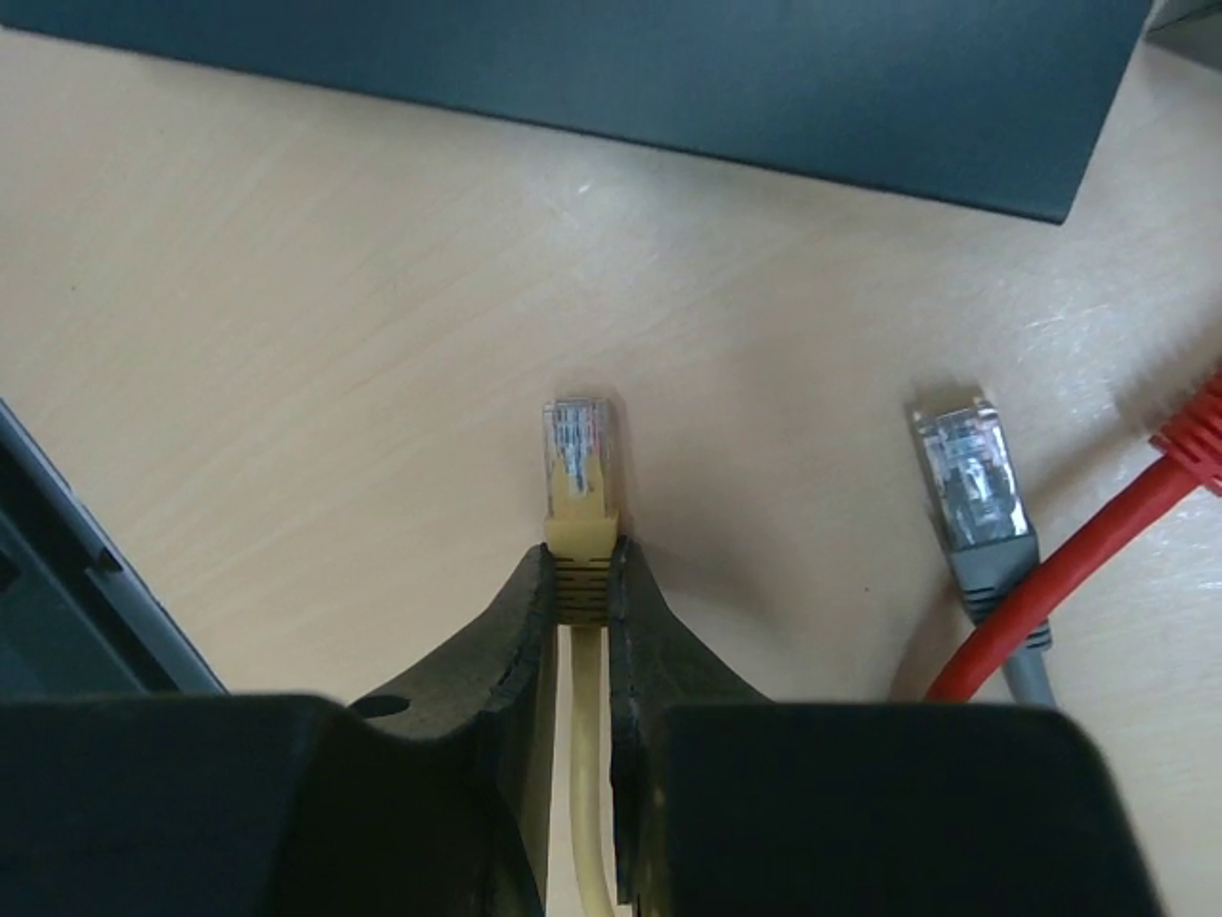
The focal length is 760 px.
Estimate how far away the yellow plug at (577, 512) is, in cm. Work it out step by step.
Physical span ~ 1.2 cm
Edge pixels: (548, 512), (617, 512)
Span in the image = 617 - 548 = 69 px
Depth = focal length * physical span / span in the image = 760 * 1.2 / 69 = 13.2 cm
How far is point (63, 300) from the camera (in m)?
0.173
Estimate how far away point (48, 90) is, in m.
0.152
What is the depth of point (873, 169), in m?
0.090
